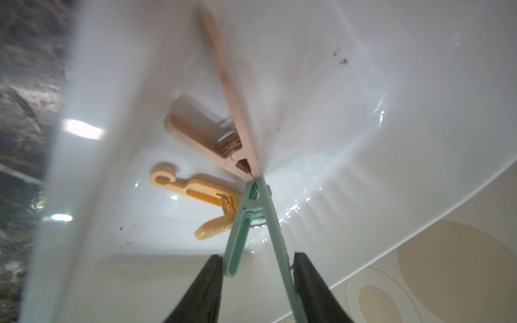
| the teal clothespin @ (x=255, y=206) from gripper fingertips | 2.7 cm |
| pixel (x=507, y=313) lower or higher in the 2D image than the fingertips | lower |
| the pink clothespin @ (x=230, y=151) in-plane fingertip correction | 1.5 cm to the left, then 5.0 cm up |
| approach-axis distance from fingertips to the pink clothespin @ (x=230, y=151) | 2.3 cm |
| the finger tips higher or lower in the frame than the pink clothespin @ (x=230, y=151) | lower |
